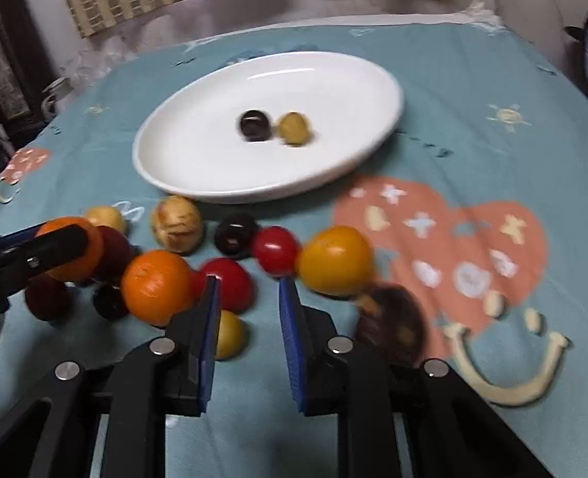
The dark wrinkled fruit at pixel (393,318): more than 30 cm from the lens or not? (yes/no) no
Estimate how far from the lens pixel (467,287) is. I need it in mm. roughly 154 mm
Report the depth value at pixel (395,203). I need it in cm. roughly 20.7 cm
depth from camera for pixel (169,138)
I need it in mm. roughly 302 mm
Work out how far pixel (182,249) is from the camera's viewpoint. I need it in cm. roughly 20.5 cm
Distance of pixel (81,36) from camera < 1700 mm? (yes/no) yes
